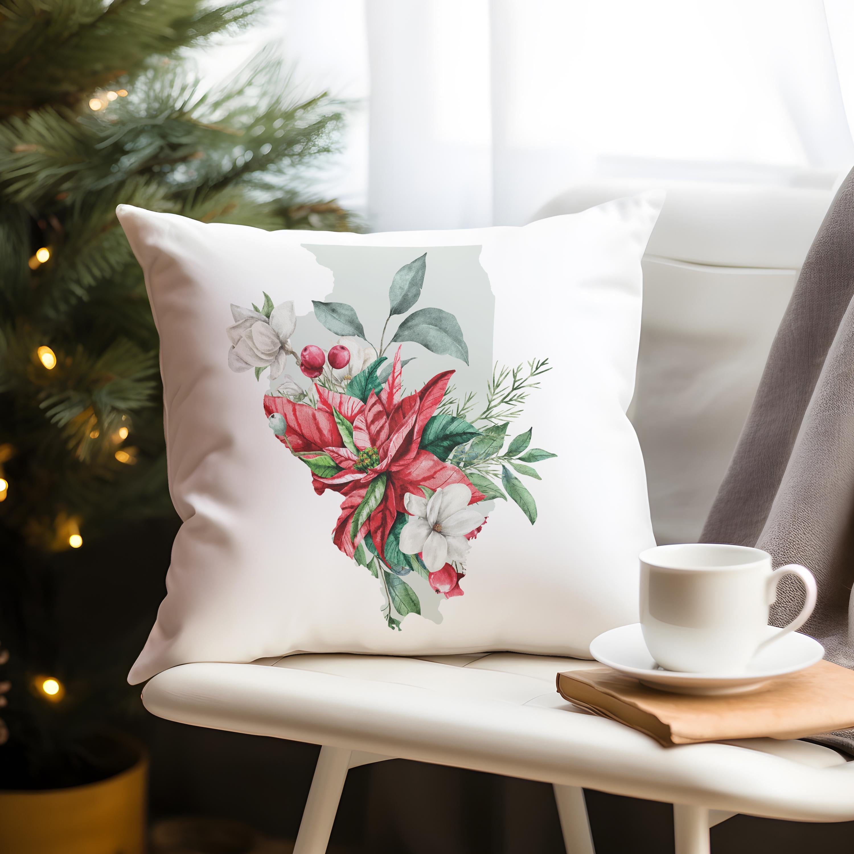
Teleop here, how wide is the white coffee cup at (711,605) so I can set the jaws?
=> 115 millimeters.
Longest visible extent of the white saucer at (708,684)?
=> 154 millimeters.
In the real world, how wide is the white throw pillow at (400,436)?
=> 361 millimeters.
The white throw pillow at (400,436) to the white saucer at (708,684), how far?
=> 308 millimeters.
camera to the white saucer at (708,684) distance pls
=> 841 millimeters.
